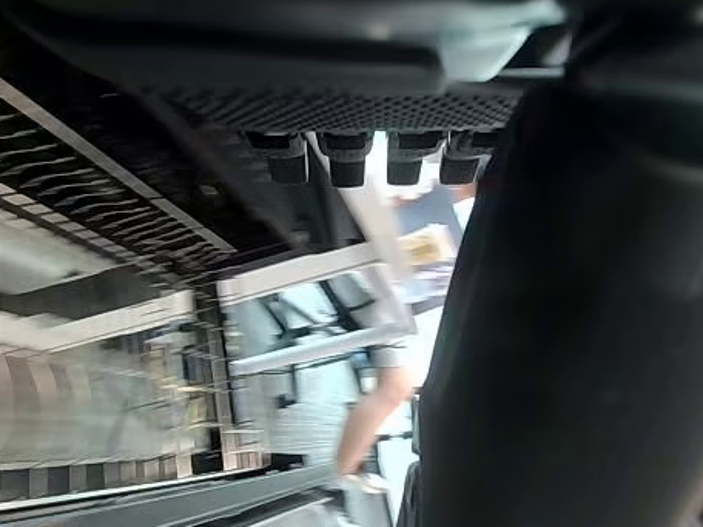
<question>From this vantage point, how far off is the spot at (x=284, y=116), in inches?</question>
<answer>2.6 in.</answer>
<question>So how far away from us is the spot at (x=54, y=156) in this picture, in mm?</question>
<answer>444 mm.</answer>
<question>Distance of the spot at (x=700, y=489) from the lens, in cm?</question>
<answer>4.9 cm.</answer>
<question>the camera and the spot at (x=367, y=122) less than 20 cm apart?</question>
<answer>Yes.</answer>
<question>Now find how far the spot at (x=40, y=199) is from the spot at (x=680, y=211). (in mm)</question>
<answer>574 mm.</answer>
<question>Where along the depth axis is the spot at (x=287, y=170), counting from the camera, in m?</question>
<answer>0.158 m.</answer>
